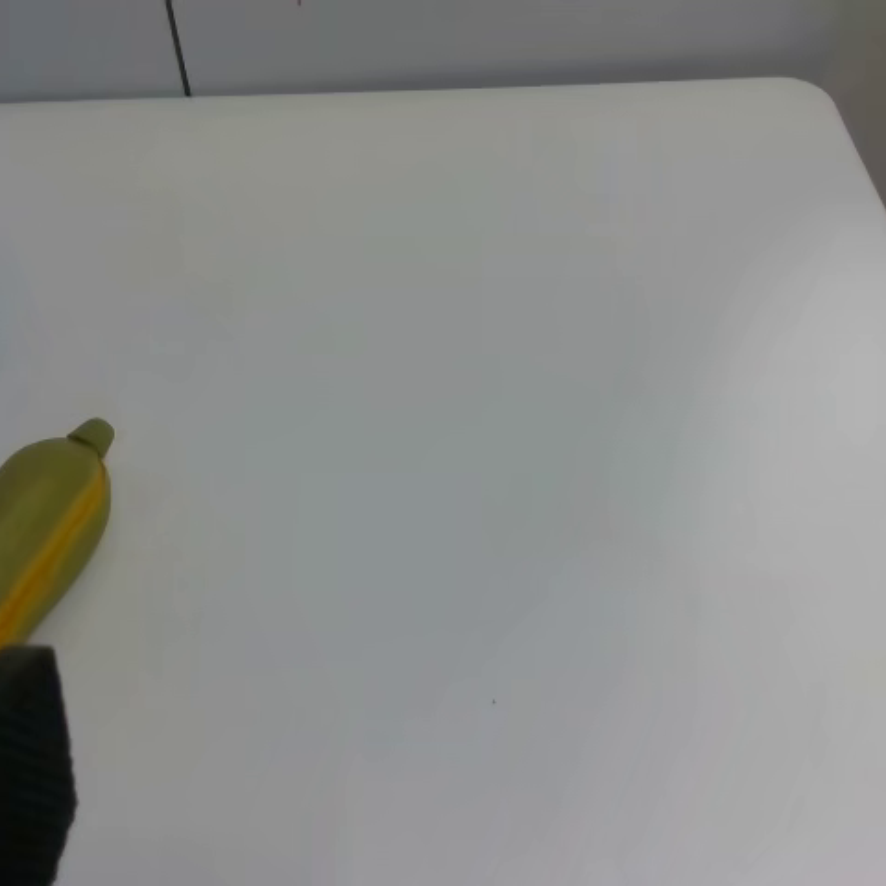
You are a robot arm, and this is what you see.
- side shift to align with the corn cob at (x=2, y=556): left by 17.6 cm
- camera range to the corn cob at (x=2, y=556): 40.6 cm
